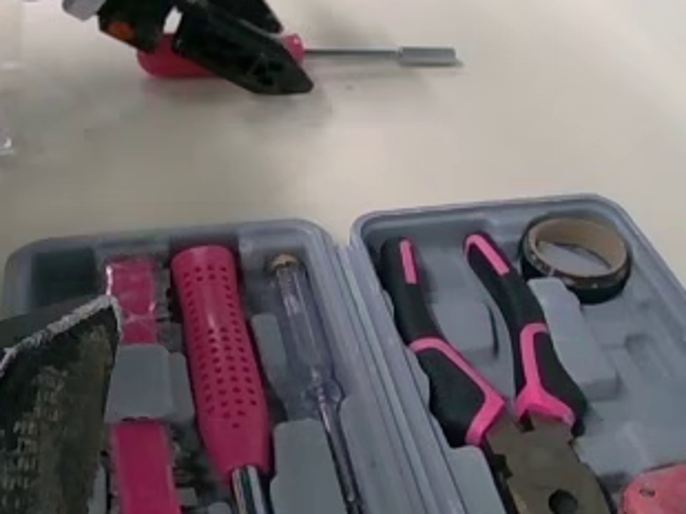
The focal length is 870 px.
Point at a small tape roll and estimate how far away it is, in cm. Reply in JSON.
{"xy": [560, 231], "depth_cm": 34.8}
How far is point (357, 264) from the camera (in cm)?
32.2
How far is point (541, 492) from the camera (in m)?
0.25
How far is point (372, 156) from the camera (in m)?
0.42
